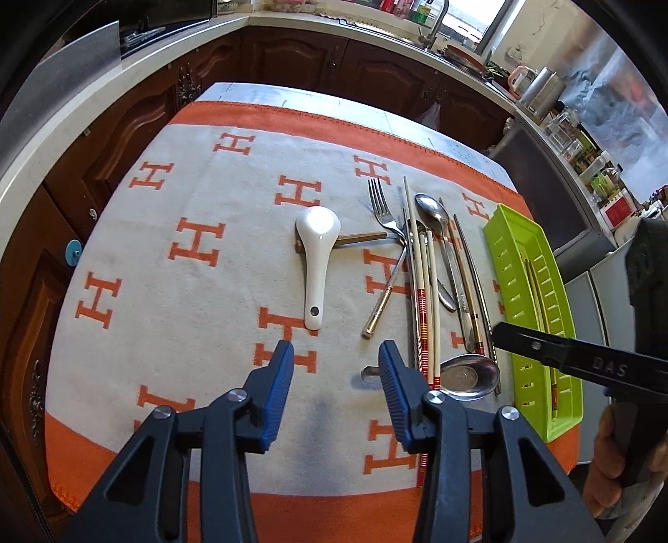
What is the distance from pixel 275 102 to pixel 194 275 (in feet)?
1.069

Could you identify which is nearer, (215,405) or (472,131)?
(215,405)

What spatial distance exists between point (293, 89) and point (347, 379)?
0.481 m

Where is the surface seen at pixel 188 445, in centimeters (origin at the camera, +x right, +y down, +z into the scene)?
(-4.8, 5.4, 6.3)

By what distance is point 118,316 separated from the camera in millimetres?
153

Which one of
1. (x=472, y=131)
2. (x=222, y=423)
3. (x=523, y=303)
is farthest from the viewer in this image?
(x=472, y=131)

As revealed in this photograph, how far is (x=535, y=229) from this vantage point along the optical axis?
0.305 m

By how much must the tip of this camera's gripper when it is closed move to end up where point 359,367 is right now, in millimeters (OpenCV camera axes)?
(21, 29, 59)

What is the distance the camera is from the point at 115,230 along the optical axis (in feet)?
0.588

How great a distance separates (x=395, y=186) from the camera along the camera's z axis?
0.295 metres

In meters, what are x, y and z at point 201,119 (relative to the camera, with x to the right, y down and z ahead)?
(-0.185, -0.232, 0.273)

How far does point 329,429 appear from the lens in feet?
0.536

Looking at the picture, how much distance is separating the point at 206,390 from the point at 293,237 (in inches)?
5.76

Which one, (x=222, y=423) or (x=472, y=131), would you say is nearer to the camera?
(x=222, y=423)

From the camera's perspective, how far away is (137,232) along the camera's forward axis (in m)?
0.186

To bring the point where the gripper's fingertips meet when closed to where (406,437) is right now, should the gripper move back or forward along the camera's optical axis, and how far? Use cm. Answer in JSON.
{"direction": "back", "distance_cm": 6.3}

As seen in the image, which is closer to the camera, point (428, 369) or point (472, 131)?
point (428, 369)

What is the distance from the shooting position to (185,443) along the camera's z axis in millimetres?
63

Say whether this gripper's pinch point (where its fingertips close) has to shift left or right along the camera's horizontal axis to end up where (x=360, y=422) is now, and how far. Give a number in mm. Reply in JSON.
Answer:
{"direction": "right", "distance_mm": 21}

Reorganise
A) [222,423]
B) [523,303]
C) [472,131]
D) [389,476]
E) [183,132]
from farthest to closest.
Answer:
1. [472,131]
2. [183,132]
3. [523,303]
4. [389,476]
5. [222,423]

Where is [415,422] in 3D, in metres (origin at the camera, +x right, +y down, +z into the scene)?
(0.027, 0.044, 0.071)

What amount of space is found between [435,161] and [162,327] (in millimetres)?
420

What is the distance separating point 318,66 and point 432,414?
982 mm

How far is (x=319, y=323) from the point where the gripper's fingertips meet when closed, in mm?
65

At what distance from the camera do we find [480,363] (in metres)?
0.189

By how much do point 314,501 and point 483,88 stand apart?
1.187m

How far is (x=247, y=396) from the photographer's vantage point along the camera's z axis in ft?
0.255
